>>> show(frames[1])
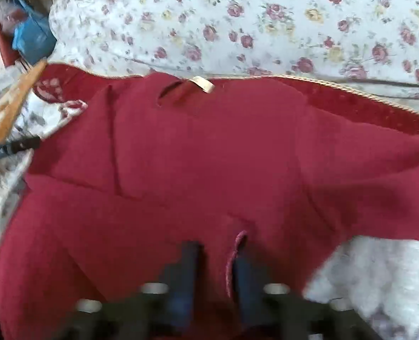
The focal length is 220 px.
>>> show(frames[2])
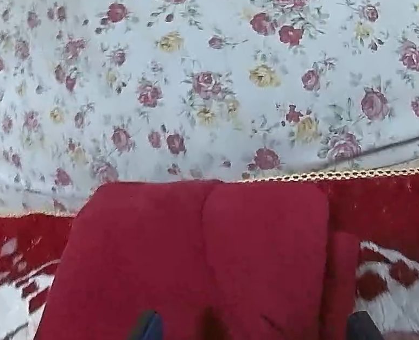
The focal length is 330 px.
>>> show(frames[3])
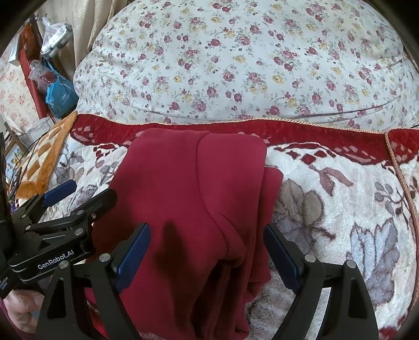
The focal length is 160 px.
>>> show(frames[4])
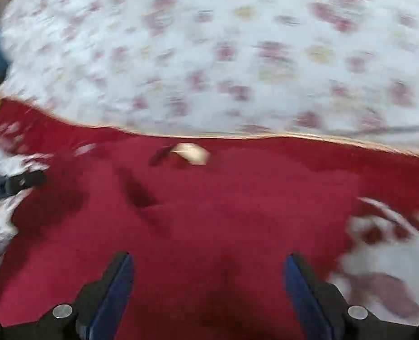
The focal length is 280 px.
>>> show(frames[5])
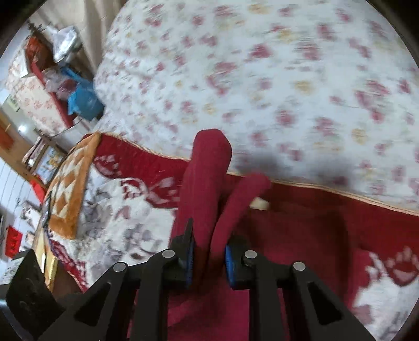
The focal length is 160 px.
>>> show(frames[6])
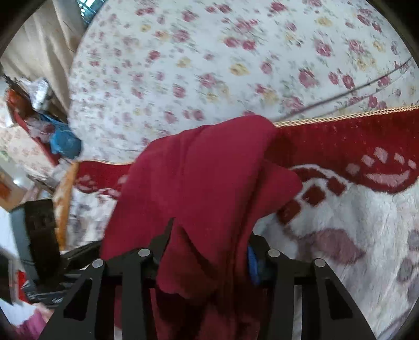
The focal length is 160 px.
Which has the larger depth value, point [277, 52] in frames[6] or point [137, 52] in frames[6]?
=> point [137, 52] in frames[6]
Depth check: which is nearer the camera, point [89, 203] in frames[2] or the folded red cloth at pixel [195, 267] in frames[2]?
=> folded red cloth at pixel [195, 267] in frames[2]
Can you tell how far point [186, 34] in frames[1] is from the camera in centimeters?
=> 33.0
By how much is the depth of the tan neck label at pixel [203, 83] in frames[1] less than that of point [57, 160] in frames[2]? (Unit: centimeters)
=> 11.8
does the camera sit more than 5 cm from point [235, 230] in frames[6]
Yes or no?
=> Yes.
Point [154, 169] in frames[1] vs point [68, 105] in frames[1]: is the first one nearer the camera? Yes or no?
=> Yes.
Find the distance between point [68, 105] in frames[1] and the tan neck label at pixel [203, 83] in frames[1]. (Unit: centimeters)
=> 37.8
